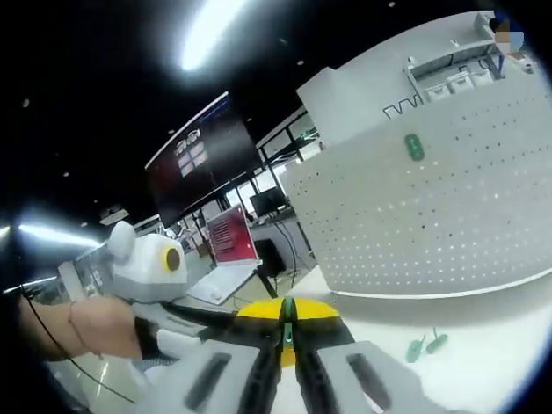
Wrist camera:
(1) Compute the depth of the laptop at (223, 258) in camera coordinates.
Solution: 0.874 metres
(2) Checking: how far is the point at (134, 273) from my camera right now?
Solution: 0.120 metres
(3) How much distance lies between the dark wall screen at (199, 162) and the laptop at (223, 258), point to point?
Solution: 0.476 metres
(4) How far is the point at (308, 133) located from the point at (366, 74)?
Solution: 1.938 metres
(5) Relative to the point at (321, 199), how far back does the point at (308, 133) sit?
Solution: 3.372 metres
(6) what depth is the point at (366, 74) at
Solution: 1.976 metres
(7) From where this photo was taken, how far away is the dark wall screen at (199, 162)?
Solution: 0.683 metres
